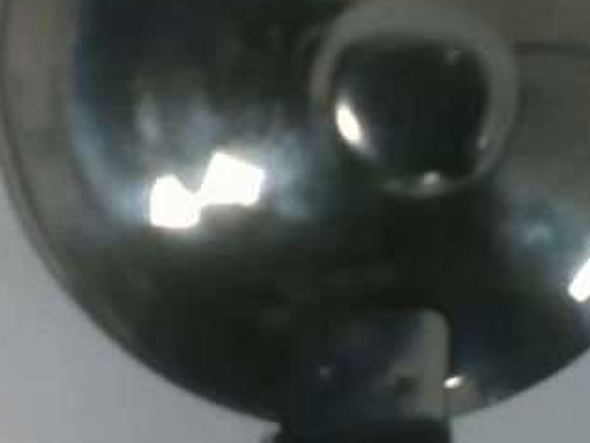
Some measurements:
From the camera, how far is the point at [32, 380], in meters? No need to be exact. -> Around 0.20 meters.
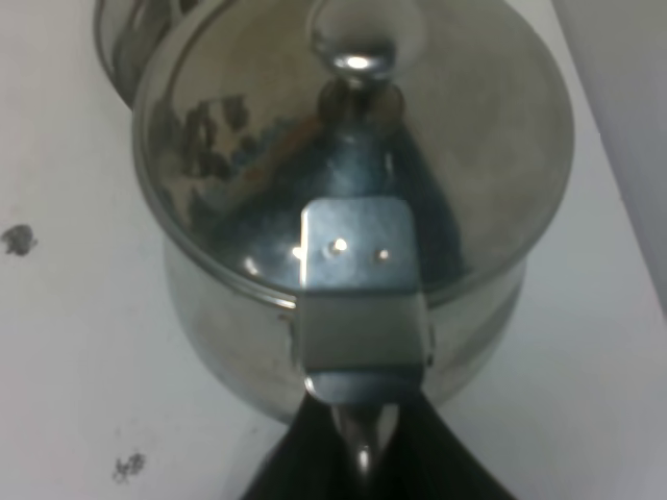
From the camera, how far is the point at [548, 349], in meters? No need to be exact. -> Around 0.30 meters.
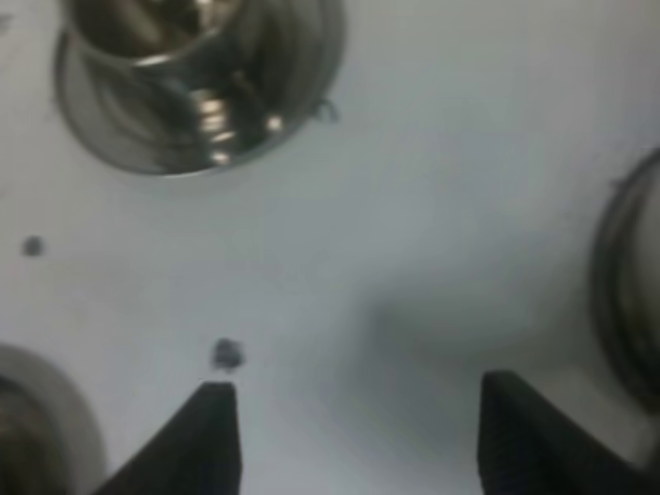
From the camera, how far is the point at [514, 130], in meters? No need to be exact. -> Around 0.19 meters.
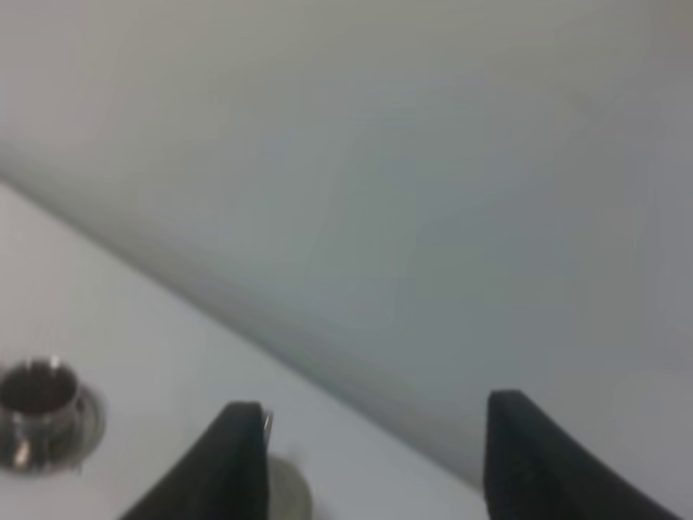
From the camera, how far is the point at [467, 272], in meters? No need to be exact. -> Around 0.54 meters.
